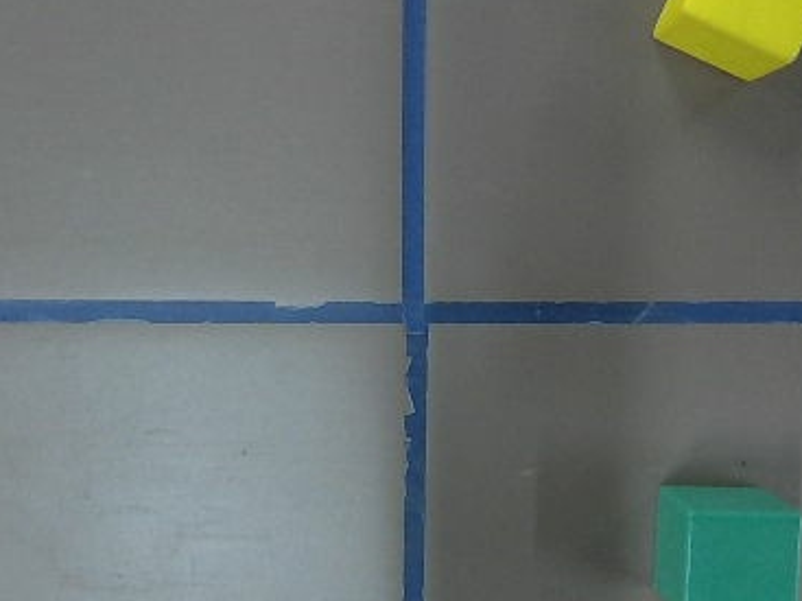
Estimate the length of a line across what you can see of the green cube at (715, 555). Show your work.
True span ≈ 6.2 cm
Edge pixels: (656, 553), (800, 558)
Apparent span = sqrt((800 - 656)^2 + (558 - 553)^2) = 144 px
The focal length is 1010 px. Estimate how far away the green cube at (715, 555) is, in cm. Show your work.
Distance from the camera = focal length * true span / apparent span = 1010 * 6.2 / 144 = 43.5 cm
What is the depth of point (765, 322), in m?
0.471
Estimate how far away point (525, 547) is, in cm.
48.1
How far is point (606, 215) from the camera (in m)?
0.457
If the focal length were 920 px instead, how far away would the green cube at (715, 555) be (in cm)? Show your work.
Distance from the camera = focal length * true span / apparent span = 920 * 6.2 / 144 = 39.6 cm
